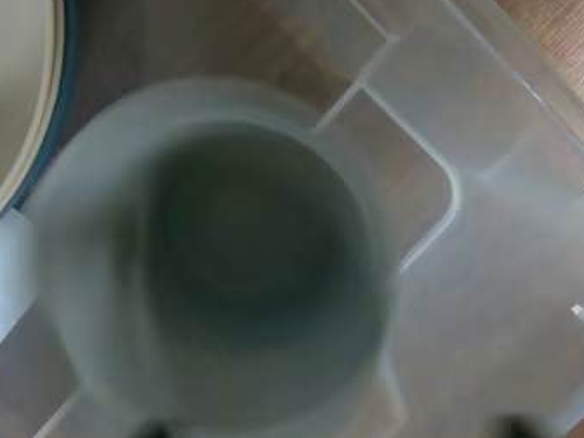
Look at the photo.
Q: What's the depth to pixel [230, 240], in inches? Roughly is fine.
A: 10 in
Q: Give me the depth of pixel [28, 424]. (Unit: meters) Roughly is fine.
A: 0.29 m
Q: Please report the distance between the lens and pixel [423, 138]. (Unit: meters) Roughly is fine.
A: 0.26 m
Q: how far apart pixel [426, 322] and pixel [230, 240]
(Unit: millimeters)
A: 105 mm
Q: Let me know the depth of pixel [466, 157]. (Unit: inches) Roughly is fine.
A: 10 in
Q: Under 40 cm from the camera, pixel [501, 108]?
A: yes
